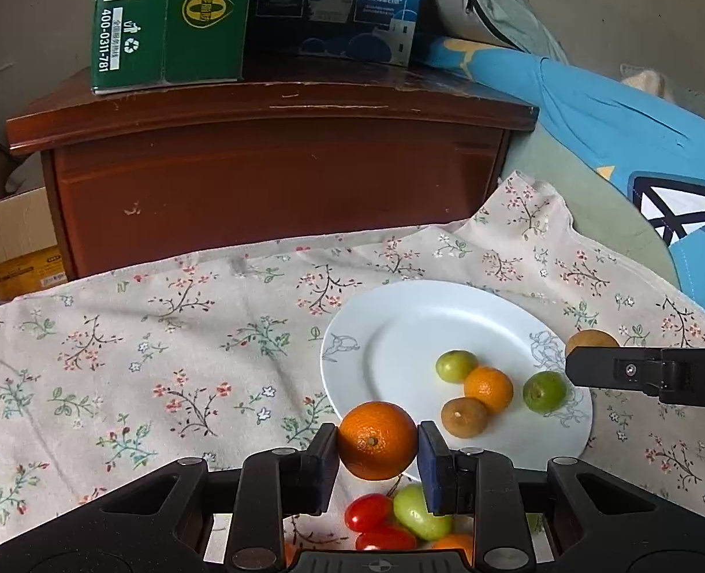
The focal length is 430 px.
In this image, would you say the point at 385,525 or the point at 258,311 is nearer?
the point at 385,525

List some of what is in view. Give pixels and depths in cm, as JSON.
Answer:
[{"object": "dark wooden cabinet", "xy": [277, 173], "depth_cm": 35.7}, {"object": "blue cushion", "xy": [670, 162], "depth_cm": 27.9}, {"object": "orange mandarin", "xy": [376, 449], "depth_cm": 13.3}, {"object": "small green fruit", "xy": [456, 365], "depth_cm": 28.2}, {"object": "brown fruit", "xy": [465, 417], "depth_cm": 24.3}, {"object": "pale floral cloth", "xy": [92, 346], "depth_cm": 28.4}]

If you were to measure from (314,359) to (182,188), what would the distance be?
17.6 cm

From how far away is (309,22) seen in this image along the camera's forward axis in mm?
495

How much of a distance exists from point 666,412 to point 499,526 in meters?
0.34

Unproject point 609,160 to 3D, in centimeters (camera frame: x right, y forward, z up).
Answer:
(23.4, 33.6, 12.3)

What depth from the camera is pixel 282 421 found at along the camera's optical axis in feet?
0.83

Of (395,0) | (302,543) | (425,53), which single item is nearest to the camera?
(302,543)

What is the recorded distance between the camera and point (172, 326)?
0.997 ft

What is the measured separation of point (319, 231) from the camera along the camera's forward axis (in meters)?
0.42

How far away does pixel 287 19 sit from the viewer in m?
0.49

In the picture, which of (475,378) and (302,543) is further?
(475,378)

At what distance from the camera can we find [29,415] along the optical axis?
0.22 m

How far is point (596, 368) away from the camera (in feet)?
0.52

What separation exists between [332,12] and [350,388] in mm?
481

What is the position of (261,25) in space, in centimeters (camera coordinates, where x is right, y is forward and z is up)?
(-12.7, 49.6, 35.5)

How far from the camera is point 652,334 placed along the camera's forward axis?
314mm

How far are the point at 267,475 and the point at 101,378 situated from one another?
0.24 m
